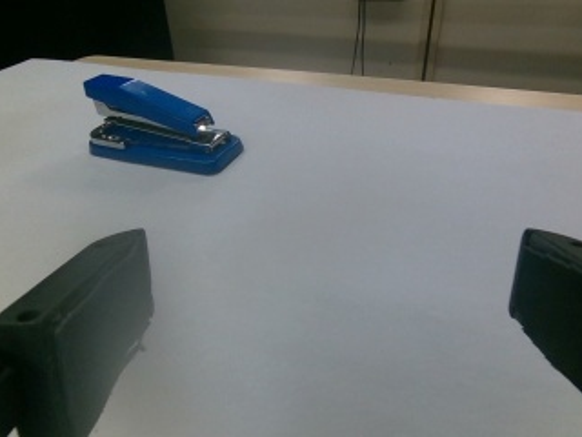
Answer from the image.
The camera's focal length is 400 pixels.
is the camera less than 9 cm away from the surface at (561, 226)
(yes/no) no
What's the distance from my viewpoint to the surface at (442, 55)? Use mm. 1357 mm
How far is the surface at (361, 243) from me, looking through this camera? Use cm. 23.0 cm
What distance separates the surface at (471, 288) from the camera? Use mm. 198 mm
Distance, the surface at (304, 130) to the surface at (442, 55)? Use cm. 123.0 cm
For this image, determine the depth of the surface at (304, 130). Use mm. 351 mm
